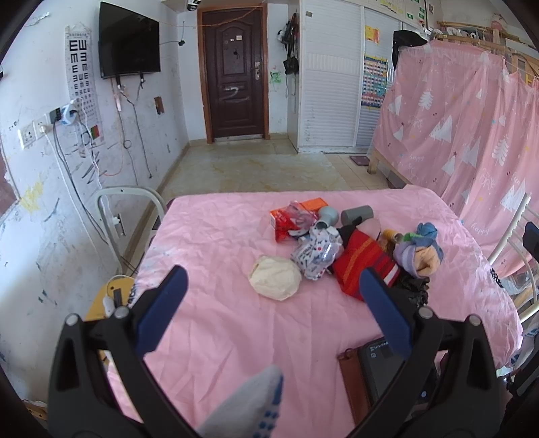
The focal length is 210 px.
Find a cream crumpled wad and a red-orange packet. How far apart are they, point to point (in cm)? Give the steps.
Cream crumpled wad: at (275, 277), depth ≈ 20.7 cm
Red-orange packet: at (291, 217), depth ≈ 26.1 cm
Gap across the image ≈ 6.4 cm
Depth gap = 26.1 - 20.7 = 5.4 cm
Distance = √(gap across the image² + depth gap²) = √(6.4² + 5.4²) = 8.4 cm
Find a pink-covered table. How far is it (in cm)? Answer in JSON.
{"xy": [219, 313], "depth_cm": 19.7}
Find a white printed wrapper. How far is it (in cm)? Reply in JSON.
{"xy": [315, 253], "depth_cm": 21.5}
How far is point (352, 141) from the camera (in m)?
2.451
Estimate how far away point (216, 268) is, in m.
0.248
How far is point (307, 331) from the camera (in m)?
0.183
